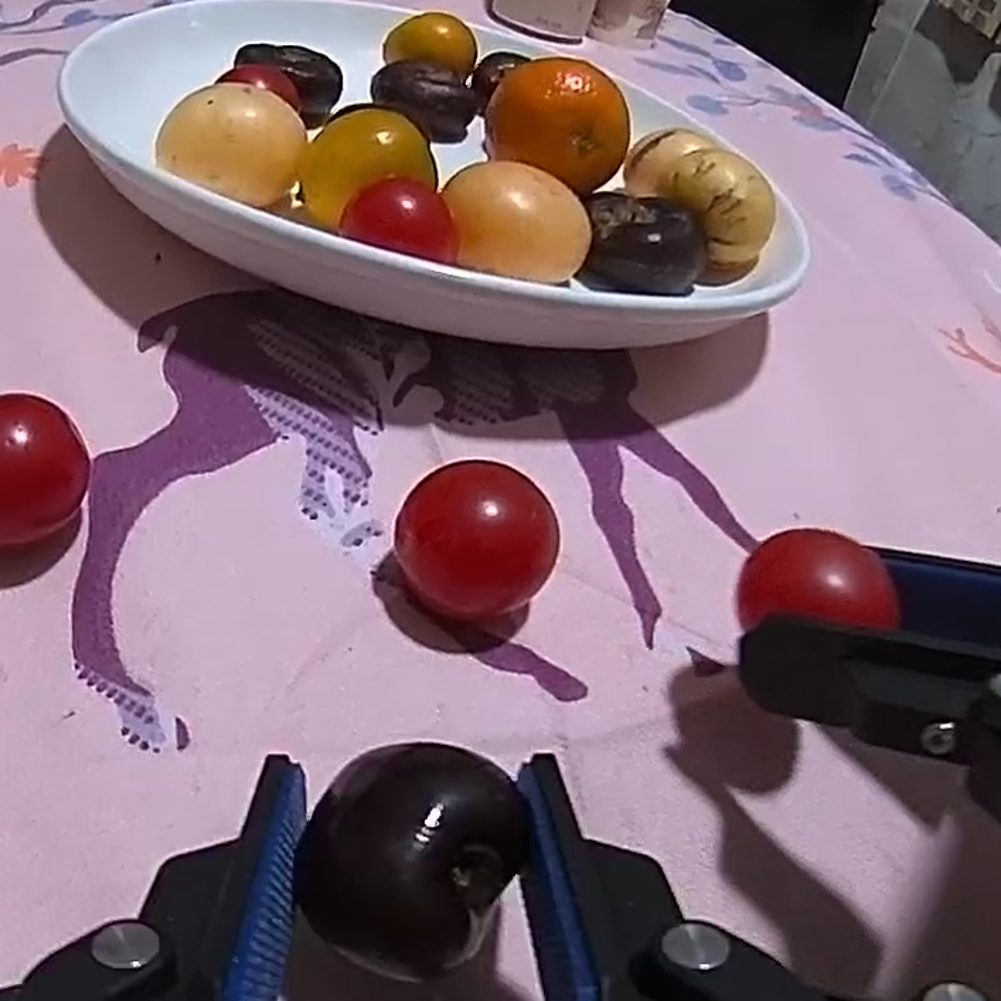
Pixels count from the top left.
- Is the claim 'the red tomato at (477, 534) is nearer the camera than the dark fruit at (407, 860)' true?
= no
- Moving straight at a fixed speed, which of the red tomato at (477, 534) or the dark fruit at (407, 860) would take the camera more seconds to touch?
= the red tomato
